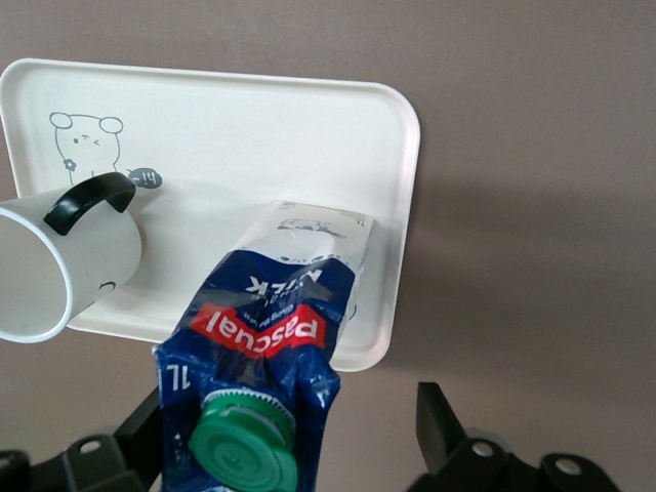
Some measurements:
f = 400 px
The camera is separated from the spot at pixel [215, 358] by 0.12 meters.
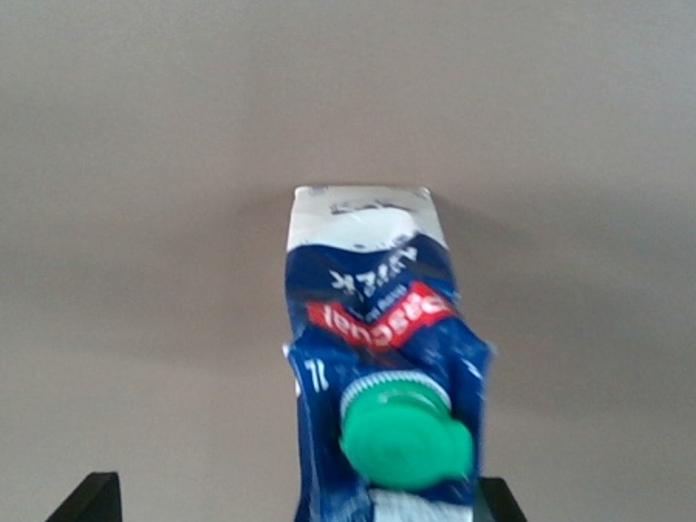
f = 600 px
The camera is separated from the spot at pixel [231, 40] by 0.30 meters.
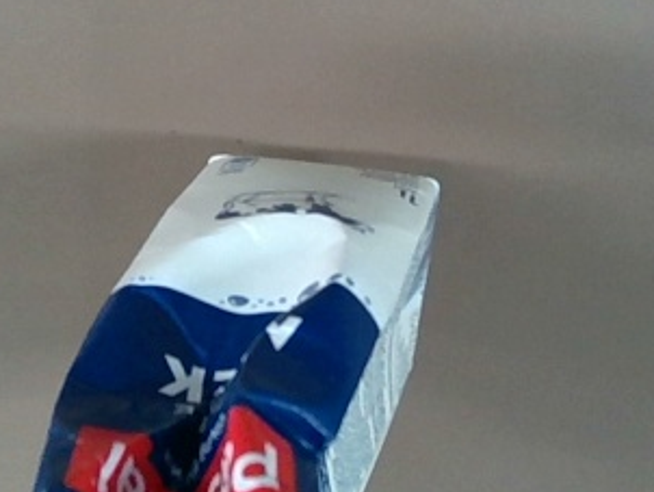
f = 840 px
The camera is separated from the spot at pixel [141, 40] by 0.30 meters.
